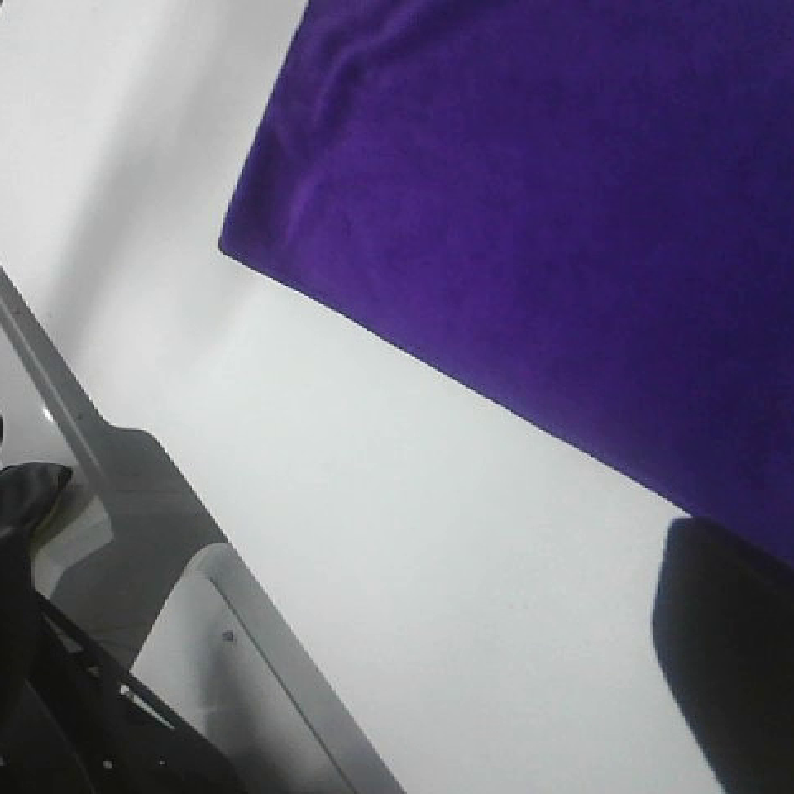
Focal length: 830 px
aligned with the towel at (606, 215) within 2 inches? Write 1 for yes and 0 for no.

0

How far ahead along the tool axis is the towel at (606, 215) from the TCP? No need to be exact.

around 6 inches

